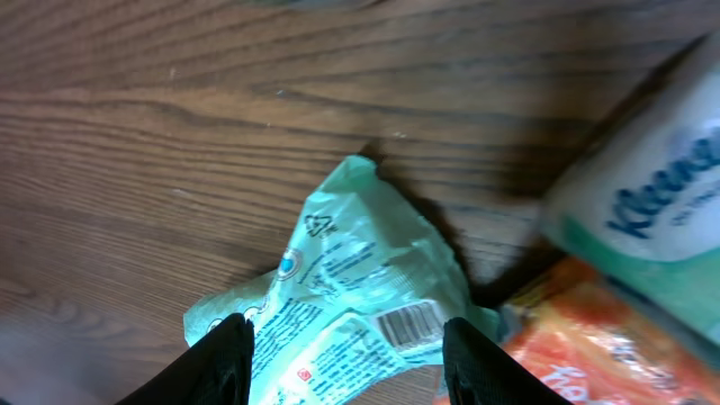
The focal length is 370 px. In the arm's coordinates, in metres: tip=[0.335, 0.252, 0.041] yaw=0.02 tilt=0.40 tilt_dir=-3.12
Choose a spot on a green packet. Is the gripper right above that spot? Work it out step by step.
Green packet: at (351, 308)
Going straight down, the gripper lands at: (389, 278)
Gap right in the image ~ -0.013 m
Gap up in the image ~ -0.017 m
Image right, in the arm's axes = (cos(yaw), sin(yaw)) = (cos(0.02), sin(0.02)) = (1.000, 0.020)
Image up, in the arm's axes = (-sin(yaw), cos(yaw)) = (-0.020, 1.000)
Move = gap right * image right + gap up * image up = -0.013 * (1.000, 0.020) + (-0.017) * (-0.020, 1.000) = (-0.013, -0.017) m
Target = tip + move = (0.335, 0.252) + (-0.013, -0.017) = (0.322, 0.235) m
Length of the move = sqrt((-0.013)**2 + (-0.017)**2) = 0.021 m
Lined up (within 0.02 m)? 0.021 >= 0.02, so no
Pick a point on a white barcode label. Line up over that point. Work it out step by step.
White barcode label: at (408, 325)
Going straight down, the gripper lands at: (389, 278)
Gap right in the image ~ 0.008 m
Gap up in the image ~ -0.017 m
Image right, in the arm's axes = (cos(yaw), sin(yaw)) = (cos(0.02), sin(0.02)) = (1.000, 0.020)
Image up, in the arm's axes = (-sin(yaw), cos(yaw)) = (-0.020, 1.000)
Move = gap right * image right + gap up * image up = 0.008 * (1.000, 0.020) + (-0.017) * (-0.020, 1.000) = (0.008, -0.017) m
Target = tip + move = (0.335, 0.252) + (0.008, -0.017) = (0.343, 0.235) m
Length of the move = sqrt(0.008**2 + (-0.017)**2) = 0.019 m
Lined up already (within 0.02 m)? 0.019 < 0.02, so yes
